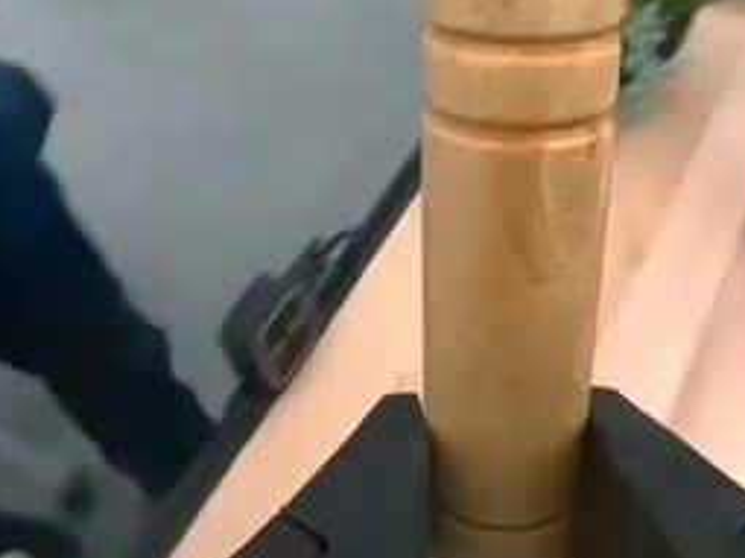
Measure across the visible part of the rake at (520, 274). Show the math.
True size ≈ 1.6 cm
Opposite edges: (421, 272), (599, 277)
Apparent size = sqrt((599 - 421)^2 + (277 - 272)^2) = 178 px
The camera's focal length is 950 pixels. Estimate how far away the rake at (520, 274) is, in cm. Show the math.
Distance from the camera = focal length * true size / apparent size = 950 * 1.6 / 178 = 8.5 cm
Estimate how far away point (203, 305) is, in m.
1.704
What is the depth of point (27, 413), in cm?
156.2
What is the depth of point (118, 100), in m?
2.116
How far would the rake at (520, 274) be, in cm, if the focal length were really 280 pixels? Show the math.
Distance from the camera = focal length * true size / apparent size = 280 * 1.6 / 178 = 2.5 cm
